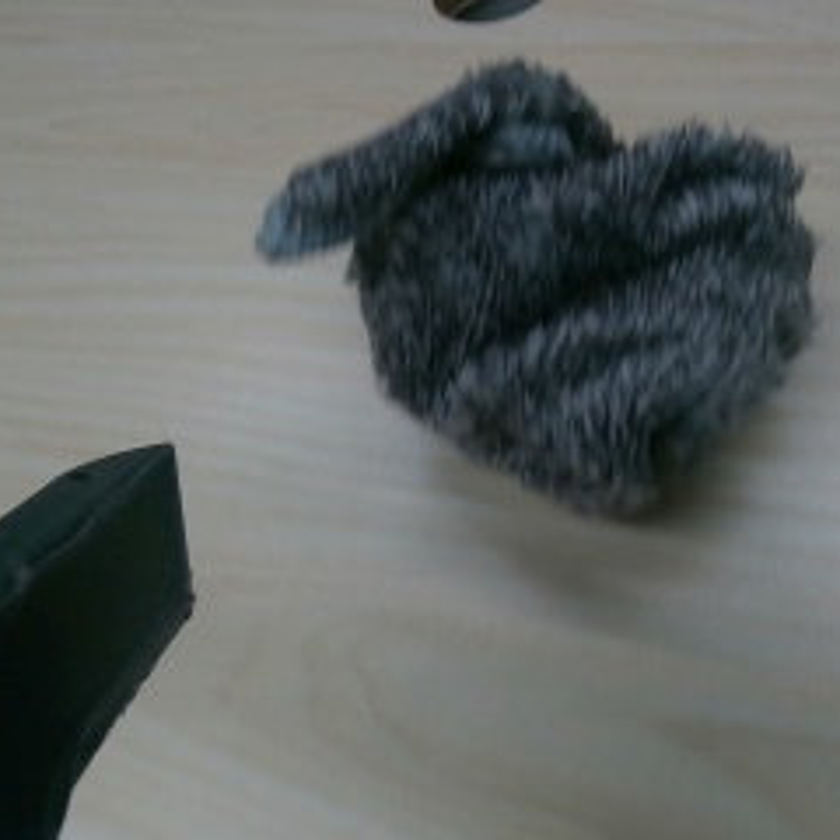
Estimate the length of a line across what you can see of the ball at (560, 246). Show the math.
Physical size ≈ 9.0 cm
Opposite edges: (420, 110), (739, 419)
Size in pixels = √((739 - 420)² + (419 - 110)²) = 444 px
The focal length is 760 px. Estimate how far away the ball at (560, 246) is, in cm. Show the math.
Depth = focal length × physical size / size in pixels = 760 × 9.0 / 444 = 15.4 cm
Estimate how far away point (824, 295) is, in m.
0.20
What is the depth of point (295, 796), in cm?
16.1
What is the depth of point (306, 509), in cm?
19.6
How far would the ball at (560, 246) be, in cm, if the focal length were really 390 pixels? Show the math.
Depth = focal length × physical size / size in pixels = 390 × 9.0 / 444 = 7.9 cm
